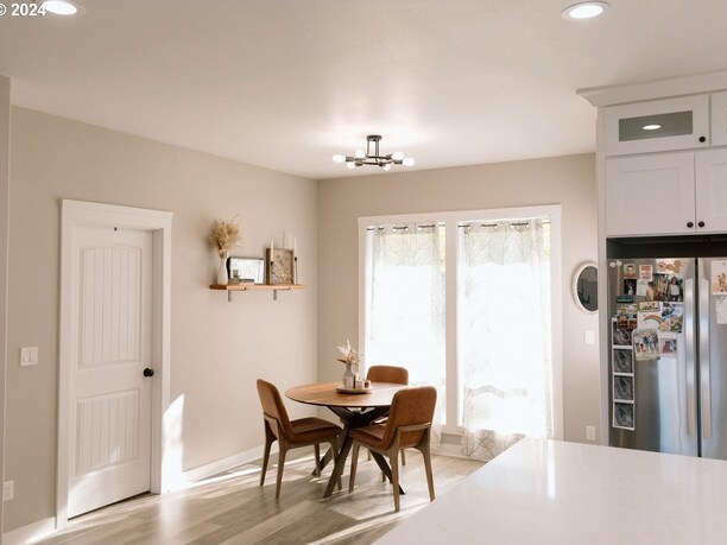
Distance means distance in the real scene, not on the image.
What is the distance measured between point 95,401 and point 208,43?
2.77 m

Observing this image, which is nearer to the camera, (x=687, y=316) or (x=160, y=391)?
(x=687, y=316)

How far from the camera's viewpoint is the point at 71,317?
403cm

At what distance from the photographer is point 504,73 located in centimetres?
315

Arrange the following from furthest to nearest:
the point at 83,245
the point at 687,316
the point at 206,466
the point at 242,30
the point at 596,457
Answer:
the point at 206,466
the point at 83,245
the point at 687,316
the point at 242,30
the point at 596,457

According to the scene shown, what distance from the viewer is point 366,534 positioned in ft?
12.3

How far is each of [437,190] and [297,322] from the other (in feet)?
6.48

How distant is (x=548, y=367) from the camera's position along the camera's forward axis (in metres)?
5.16

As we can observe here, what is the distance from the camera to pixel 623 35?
8.63ft

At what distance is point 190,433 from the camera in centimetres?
490

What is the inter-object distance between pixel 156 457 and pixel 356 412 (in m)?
1.61

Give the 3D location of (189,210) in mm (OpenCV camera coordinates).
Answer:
(-1450, -515, 4924)

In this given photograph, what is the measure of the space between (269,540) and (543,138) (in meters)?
3.48

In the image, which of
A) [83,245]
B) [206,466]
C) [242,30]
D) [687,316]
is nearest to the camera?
[242,30]

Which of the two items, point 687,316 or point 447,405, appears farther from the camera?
point 447,405

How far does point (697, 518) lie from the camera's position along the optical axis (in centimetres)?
156

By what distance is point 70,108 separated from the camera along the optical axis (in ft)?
12.5

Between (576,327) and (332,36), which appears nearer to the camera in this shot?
(332,36)

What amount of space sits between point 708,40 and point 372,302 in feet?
13.0

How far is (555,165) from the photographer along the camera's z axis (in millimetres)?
5198

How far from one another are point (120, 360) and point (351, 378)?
1.76 m

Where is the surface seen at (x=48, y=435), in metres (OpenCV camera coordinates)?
(-2.06, 1.06, 3.86)

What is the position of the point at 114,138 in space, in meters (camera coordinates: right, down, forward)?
(-1.82, -0.98, 4.33)
